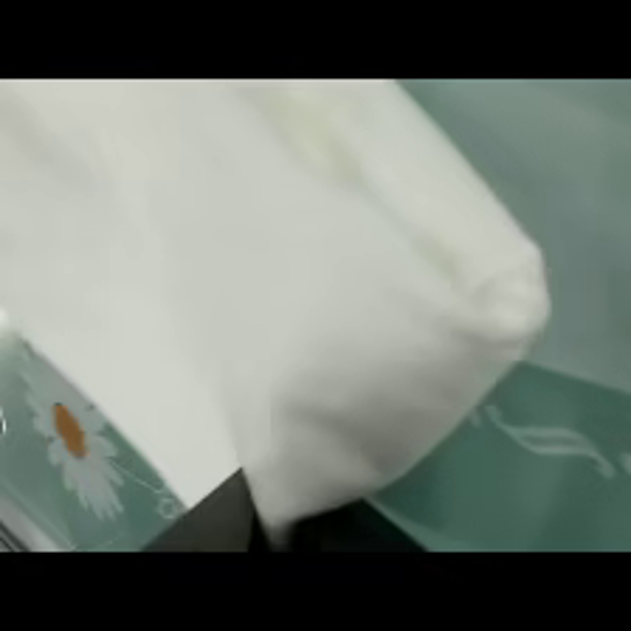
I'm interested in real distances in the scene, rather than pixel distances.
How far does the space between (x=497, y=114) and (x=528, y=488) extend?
9.2 centimetres

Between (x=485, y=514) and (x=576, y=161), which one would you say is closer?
(x=576, y=161)

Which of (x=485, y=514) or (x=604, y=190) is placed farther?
(x=485, y=514)

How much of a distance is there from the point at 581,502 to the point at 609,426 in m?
0.023

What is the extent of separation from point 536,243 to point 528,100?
30 millimetres

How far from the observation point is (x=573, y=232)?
0.134m

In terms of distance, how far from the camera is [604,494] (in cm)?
15.2

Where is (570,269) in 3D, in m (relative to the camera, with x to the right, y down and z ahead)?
(0.063, -0.017, 0.138)

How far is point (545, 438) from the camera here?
0.157 m

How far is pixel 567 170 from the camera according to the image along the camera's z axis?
0.427ft

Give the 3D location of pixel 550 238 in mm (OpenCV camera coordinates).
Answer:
(59, -24, 138)

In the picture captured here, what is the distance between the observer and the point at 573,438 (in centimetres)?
15.2

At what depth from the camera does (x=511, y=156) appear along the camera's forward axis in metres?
0.138

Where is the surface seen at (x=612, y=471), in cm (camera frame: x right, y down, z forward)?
(7.7, 2.8, 14.8)

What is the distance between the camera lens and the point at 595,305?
0.448ft

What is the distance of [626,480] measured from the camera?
146 mm

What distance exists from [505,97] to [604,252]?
0.124 feet

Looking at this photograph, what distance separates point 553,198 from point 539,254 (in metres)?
0.013

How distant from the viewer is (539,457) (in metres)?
0.160
